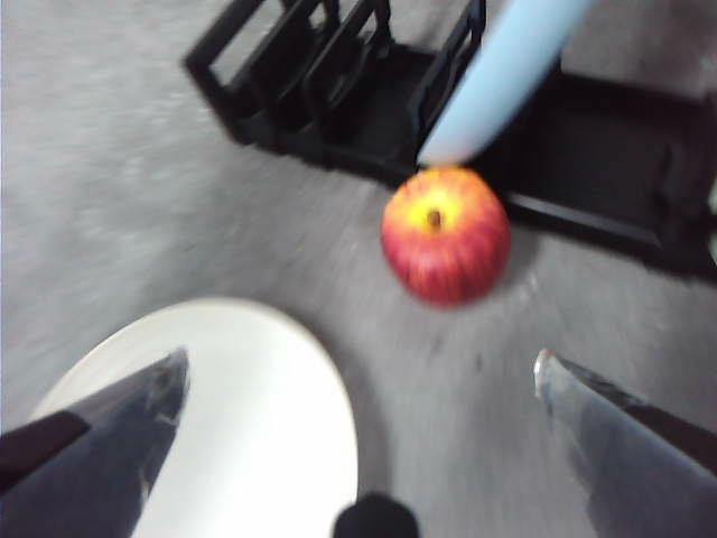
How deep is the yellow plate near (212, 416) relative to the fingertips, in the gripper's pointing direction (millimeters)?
About 131 millimeters, forward only.

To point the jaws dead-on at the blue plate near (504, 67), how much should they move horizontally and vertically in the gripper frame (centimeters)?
Move the gripper 5.2 centimeters right and 7.3 centimeters up.

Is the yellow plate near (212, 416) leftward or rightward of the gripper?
Pretty sure it's left.

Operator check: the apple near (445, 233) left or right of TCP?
My answer: right.

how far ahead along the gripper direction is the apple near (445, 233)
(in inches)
4.8 inches forward.

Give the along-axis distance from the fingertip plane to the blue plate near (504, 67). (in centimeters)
8.9 centimeters more.

